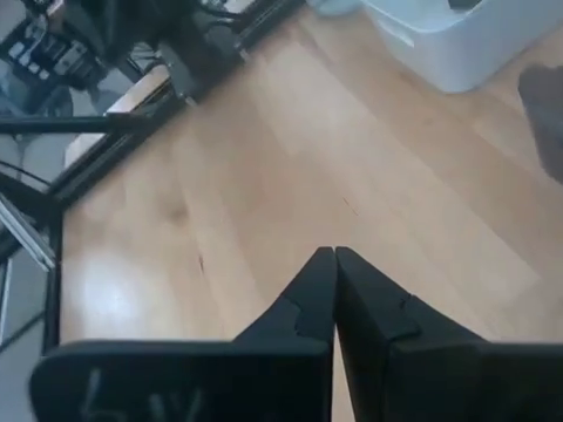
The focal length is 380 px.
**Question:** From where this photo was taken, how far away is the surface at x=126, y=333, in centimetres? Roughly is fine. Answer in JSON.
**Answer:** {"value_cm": 42}

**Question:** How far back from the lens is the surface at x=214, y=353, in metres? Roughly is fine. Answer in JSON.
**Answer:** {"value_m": 0.03}

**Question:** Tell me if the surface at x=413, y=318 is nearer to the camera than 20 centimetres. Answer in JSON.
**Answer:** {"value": true}

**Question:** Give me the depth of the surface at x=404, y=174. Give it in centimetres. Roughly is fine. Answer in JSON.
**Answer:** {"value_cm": 33}

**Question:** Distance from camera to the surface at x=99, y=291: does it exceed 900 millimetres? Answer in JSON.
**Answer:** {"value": false}

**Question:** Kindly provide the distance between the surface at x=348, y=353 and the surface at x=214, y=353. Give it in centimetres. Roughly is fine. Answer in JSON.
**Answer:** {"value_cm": 6}

